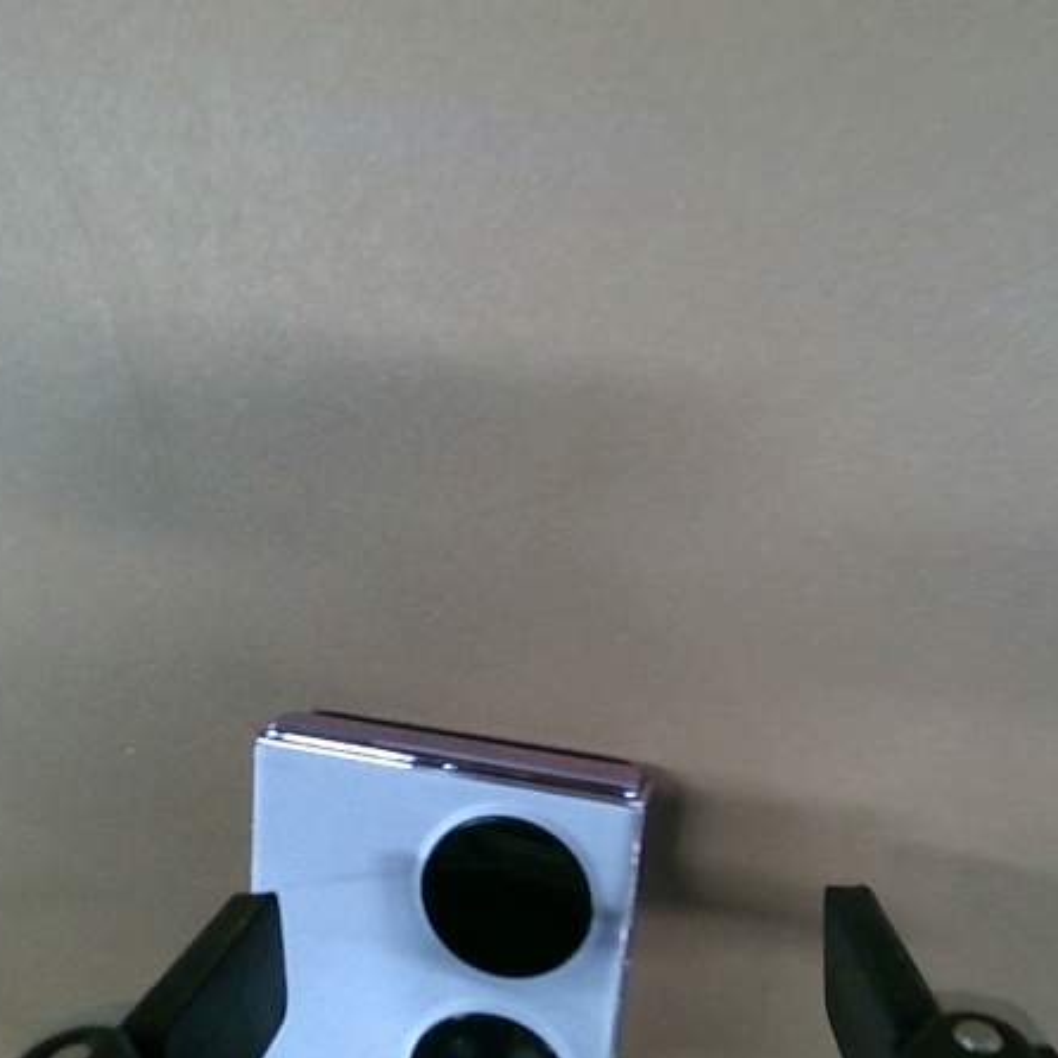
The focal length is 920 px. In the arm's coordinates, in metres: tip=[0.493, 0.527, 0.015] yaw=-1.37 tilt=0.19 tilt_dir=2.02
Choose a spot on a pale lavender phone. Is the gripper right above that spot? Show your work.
Pale lavender phone: pixel (447, 952)
Going straight down, the gripper lands at: (555, 907)
Gap right in the image ≈ -0.020 m
Gap up in the image ≈ -0.009 m
Image right, in the arm's axes = (cos(yaw), sin(yaw)) = (cos(-1.37), sin(-1.37)) = (0.199, -0.980)
Image up, in the arm's axes = (-sin(yaw), cos(yaw)) = (0.980, 0.199)
Move = gap right * image right + gap up * image up = -0.020 * (0.199, -0.980) + (-0.009) * (0.980, 0.199) = (-0.013, 0.018) m
Target = tip + move = (0.493, 0.527) + (-0.013, 0.018) = (0.480, 0.545) m
Length of the move = sqrt((-0.013)^2 + 0.018^2) = 0.022 m
Lined up (within 0.02 m)? 0.022 >= 0.02, so no
